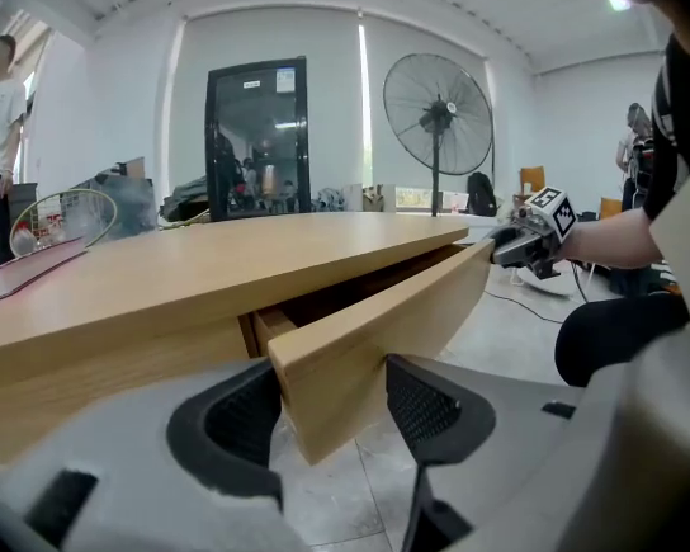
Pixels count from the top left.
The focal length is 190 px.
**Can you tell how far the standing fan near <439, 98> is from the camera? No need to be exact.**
815 millimetres.

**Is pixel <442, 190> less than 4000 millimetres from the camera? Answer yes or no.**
Yes.

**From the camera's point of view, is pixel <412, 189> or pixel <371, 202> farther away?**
Pixel <412, 189>.

